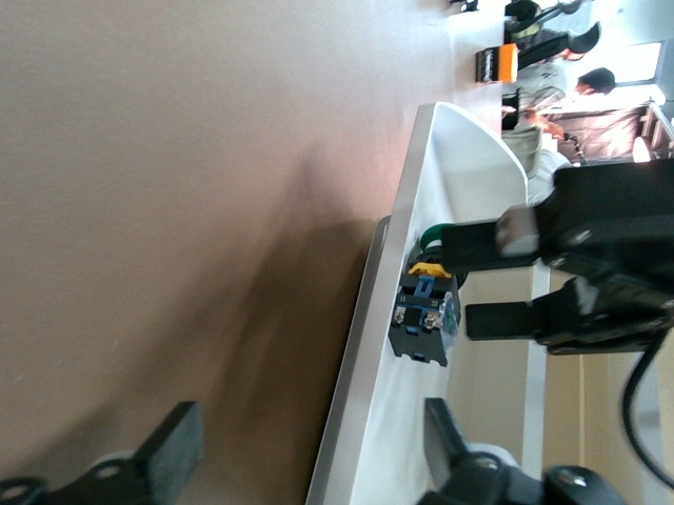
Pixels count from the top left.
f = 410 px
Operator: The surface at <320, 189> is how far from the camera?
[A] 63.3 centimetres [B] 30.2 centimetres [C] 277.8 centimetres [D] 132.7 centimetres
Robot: [B]
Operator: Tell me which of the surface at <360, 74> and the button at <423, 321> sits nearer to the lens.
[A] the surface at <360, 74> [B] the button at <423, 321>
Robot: [B]
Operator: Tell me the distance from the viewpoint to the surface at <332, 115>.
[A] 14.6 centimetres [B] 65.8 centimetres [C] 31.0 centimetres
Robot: [C]
